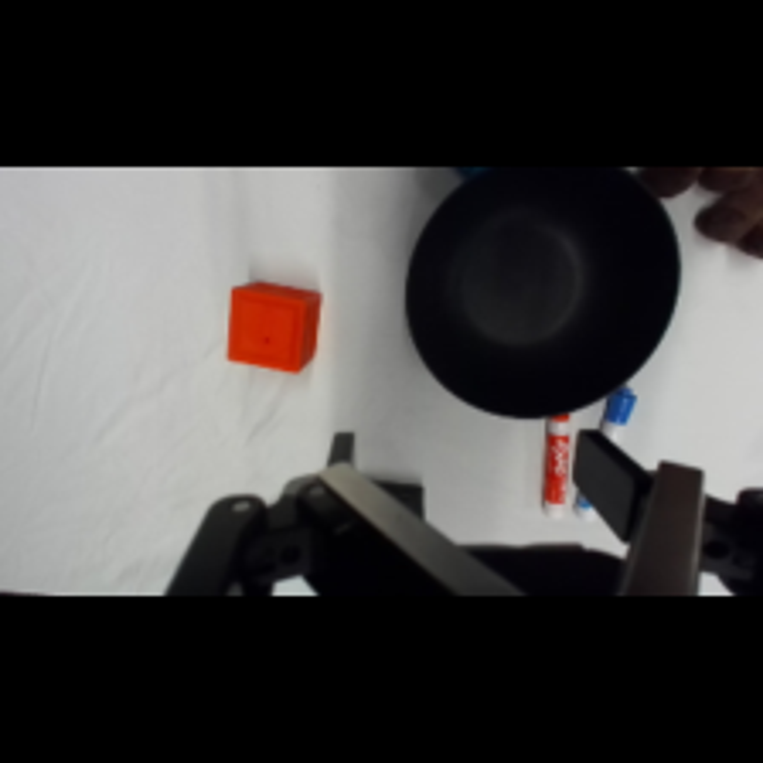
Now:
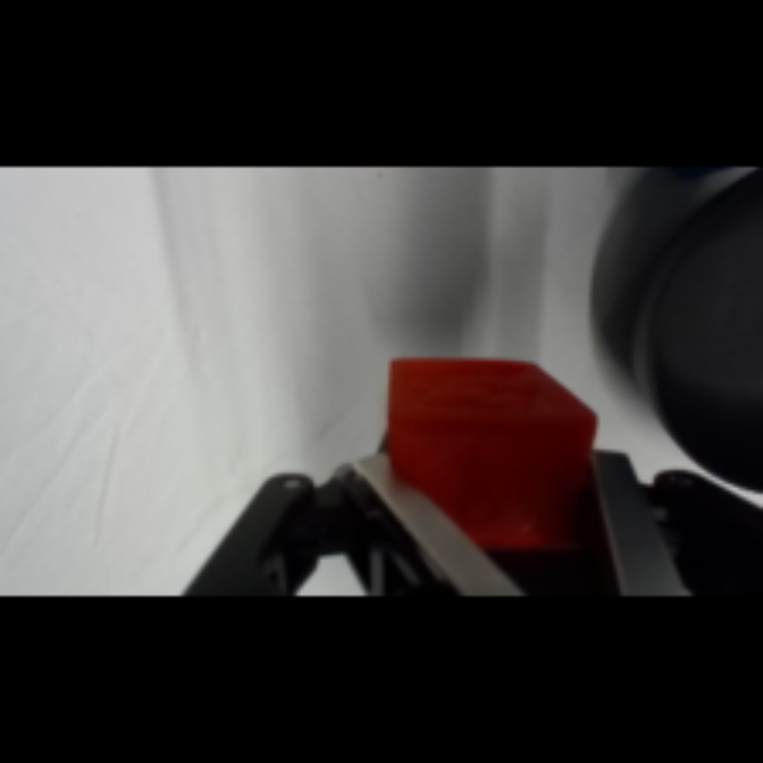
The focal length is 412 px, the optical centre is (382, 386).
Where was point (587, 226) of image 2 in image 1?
[402, 210]
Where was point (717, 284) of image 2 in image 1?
[496, 263]
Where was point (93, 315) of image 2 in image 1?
[34, 245]
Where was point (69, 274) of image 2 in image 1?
[16, 211]
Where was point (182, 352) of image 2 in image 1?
[101, 280]
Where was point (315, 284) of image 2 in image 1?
[201, 236]
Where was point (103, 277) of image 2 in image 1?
[42, 216]
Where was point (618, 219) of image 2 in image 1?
[424, 207]
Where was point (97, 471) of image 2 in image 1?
[34, 370]
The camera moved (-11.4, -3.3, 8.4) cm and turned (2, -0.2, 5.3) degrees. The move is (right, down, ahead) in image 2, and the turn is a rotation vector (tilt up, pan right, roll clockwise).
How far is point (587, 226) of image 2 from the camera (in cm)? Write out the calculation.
In image 1: (402, 210)
Lens distortion: small
Without the rotation = (402, 210) rotated by (-2, 0.2, -5.3) degrees = (388, 226)
Shift in x = 388 − 587 = -199 px
Pixels from centre = 388 − 382 = 6 px
Depth = (focal length × move right − pixels from centre × move ahead) / shift = (412 × (-11.4) − 6 × 8.4) / (-199) = (-4696.8 − 50.4) / (-199) = -4747.2 / (-199) = 23.9 cm
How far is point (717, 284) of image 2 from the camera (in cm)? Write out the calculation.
In image 1: (496, 263)
Lens distortion: small
Without the rotation = (496, 263) rotated by (-2, 0.2, -5.3) degrees = (485, 268)
Shift in x = 485 − 717 = -232 px
Pixels from centre = 485 − 382 = 103 px
Depth = (focal length × move right − pixels from centre × move ahead) / shift = (412 × (-11.4) − 103 × 8.4) / (-232) = (-4696.8 − 865.2) / (-232) = -5562 / (-232) = 24.0 cm
